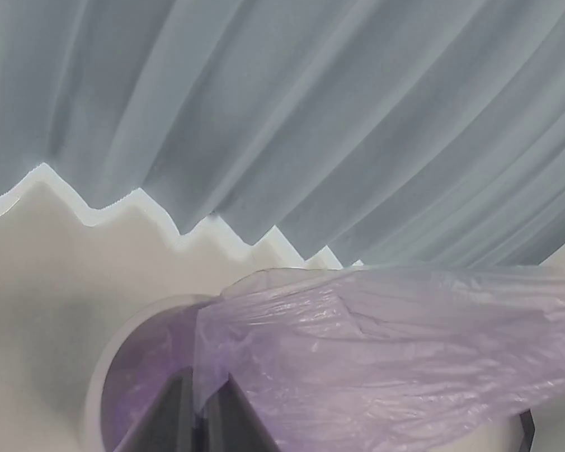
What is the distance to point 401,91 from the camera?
46.5cm

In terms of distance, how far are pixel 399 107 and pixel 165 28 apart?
476 mm

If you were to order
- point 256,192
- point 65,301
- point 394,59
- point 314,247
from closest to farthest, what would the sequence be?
point 65,301
point 394,59
point 256,192
point 314,247

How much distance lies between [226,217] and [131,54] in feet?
1.351

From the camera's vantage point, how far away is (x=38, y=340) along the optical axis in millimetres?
306

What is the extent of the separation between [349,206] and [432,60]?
36.7 cm

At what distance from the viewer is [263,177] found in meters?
0.596

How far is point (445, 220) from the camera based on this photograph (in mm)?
902

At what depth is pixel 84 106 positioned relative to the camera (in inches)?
14.36

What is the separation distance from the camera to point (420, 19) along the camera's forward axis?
16.04 inches

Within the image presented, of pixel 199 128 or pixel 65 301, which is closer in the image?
pixel 65 301

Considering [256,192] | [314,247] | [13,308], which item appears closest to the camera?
[13,308]

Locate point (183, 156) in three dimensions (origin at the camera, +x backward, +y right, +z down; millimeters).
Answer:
(-508, -178, -129)

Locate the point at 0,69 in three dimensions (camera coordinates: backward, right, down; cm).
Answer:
(-20.2, -30.7, -18.7)

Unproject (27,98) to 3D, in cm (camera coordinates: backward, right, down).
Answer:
(-28.2, -34.6, -18.7)

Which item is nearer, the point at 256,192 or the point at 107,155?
the point at 107,155

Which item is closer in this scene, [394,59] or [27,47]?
[27,47]

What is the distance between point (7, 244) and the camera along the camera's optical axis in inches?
13.27

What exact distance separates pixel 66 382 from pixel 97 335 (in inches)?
3.51

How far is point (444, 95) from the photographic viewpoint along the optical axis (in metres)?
0.555

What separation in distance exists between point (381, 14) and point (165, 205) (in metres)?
0.535

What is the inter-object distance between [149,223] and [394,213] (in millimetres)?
618

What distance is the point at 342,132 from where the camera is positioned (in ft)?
1.708
